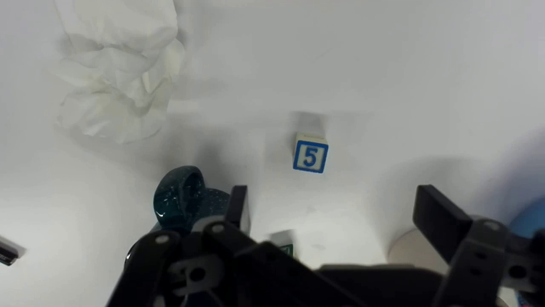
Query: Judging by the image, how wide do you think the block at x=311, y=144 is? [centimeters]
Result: Best guess: 3.1 centimeters.
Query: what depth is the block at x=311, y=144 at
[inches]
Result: The block at x=311, y=144 sits about 11.8 inches away.
